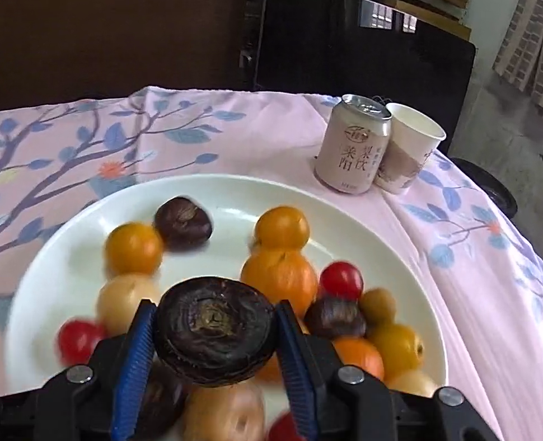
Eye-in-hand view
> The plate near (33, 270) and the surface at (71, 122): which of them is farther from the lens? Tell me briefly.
I think the surface at (71, 122).
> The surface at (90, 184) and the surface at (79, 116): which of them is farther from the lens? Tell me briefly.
I think the surface at (79, 116).
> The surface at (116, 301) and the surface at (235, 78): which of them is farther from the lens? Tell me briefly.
I think the surface at (235, 78).
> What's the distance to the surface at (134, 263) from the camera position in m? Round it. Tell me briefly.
That's 0.19 m.
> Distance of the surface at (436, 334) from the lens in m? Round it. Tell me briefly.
The depth is 0.20 m.
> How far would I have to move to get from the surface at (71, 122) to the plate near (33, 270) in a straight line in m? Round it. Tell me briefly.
approx 0.25 m
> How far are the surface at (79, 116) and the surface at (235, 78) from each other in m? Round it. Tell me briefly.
My estimate is 0.75 m.
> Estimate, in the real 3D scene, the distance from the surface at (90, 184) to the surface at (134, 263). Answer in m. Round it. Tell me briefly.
Looks like 0.13 m.
